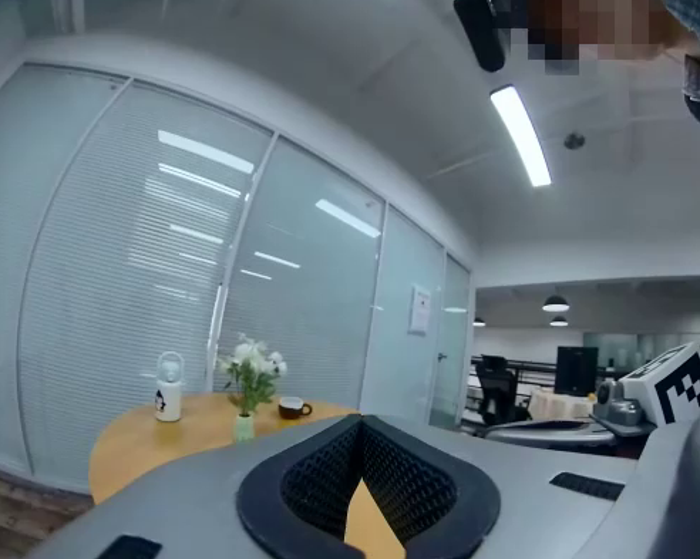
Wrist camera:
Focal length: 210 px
<question>Which is the more distant of the spot at (515, 406) and the spot at (490, 261)?
1: the spot at (515, 406)
2: the spot at (490, 261)</question>
<answer>2: the spot at (490, 261)</answer>
<question>What depth does the camera see the spot at (504, 353) at?
1: 9.6ft
2: 6.3ft
3: 14.7ft
4: 4.1ft</question>
<answer>3: 14.7ft</answer>
<question>Between the spot at (397, 356) and the spot at (411, 259), how much farther out is the latter?
1: 0.9ft
2: 0.4ft
3: 1.3ft
4: 0.6ft</question>
<answer>1: 0.9ft</answer>
<question>Has the spot at (544, 333) got more than 30ft of space between it and the camera?
1: Yes
2: No</question>
<answer>2: No</answer>
<question>Quick sanity check: the spot at (245, 300) more than 1.9ft out from the camera?
1: No
2: Yes</question>
<answer>2: Yes</answer>
<question>Can you estimate how far the spot at (397, 356) is from the spot at (490, 261)?
1: 5.1ft
2: 10.8ft
3: 7.5ft
4: 15.8ft</question>
<answer>3: 7.5ft</answer>
